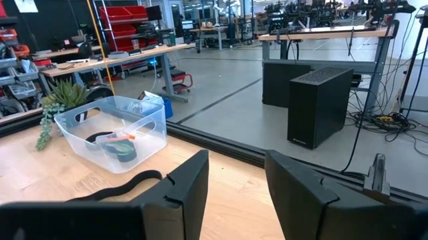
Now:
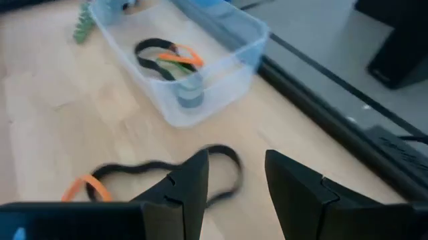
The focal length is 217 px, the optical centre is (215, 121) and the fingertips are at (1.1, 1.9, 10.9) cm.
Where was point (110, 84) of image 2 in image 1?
[67, 165]
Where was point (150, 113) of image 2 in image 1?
[100, 172]
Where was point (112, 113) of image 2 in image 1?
[70, 179]
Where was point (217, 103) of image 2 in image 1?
[146, 155]
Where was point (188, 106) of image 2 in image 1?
[125, 160]
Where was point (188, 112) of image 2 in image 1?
[127, 164]
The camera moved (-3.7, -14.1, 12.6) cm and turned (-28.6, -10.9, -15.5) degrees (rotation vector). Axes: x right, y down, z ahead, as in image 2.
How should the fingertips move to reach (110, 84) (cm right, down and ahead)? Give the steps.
Match in image 1: (67, 165)
Lens distortion: small
With the camera's turn undone = (67, 165) rotated by (28.6, 10.9, 15.5) degrees = (122, 21)
Shift in y = 21 - 84 = -63 px
Pixels from centre = 21 - 121 = -100 px
Depth = (focal length * move down - pixels from centre * move ahead) / shift = (217 * (-14.1) - (-100) * 12.6) / (-63) = (-3059.7 - (-1260)) / (-63) = -1799.7 / (-63) = 28.6 cm
Right of the camera: about -14.0 cm
Down from the camera: about -4.9 cm
From the fingertips = (right, down, depth) - fingertips = (-14.0, -4.9, 28.6) - (1.1, 1.9, 10.9) = (-15.1, -6.8, 17.7) cm
Is that point where the fingertips would close? no
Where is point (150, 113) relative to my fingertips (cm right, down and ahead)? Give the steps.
Match in image 1: (100, 172)
Lens distortion: small
With the camera's turn undone = (100, 172) rotated by (28.6, 10.9, 15.5) degrees = (151, 36)
Shift in y = 36 - 113 = -77 px
Pixels from centre = 36 - 121 = -85 px
Depth = (focal length * move down - pixels from centre * move ahead) / shift = (217 * (-14.1) - (-85) * 12.6) / (-77) = (-3059.7 - (-1071)) / (-77) = -1988.7 / (-77) = 25.8 cm
Right of the camera = (x - centre x) * depth / focal length = (150 - 215) * 25.8 / 217 = -7.7 cm
Down from the camera = (y - centre y) * depth / focal length = (113 - 121) * 25.8 / 217 = -1.0 cm
From the fingertips = (right, down, depth) - fingertips = (-7.7, -1.0, 25.8) - (1.1, 1.9, 10.9) = (-8.8, -2.9, 14.9) cm
Is that point where the fingertips would close? no
